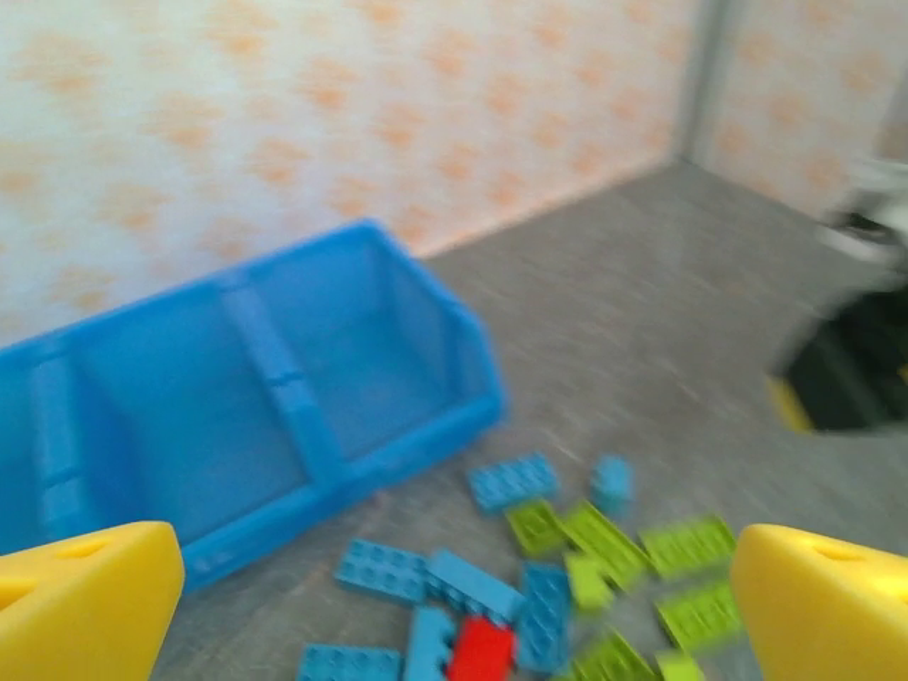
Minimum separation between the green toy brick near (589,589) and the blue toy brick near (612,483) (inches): 1.9
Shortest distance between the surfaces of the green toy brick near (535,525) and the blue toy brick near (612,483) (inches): 1.4
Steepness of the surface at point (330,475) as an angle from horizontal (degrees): 63
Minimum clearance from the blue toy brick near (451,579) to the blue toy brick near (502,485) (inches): 2.0
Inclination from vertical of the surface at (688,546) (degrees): 88
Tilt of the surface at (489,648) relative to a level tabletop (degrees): 0
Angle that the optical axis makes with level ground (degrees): 43
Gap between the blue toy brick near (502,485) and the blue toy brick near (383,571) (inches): 2.4
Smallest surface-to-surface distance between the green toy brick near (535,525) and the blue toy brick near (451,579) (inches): 1.3
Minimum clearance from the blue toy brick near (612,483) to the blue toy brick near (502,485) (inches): 1.0
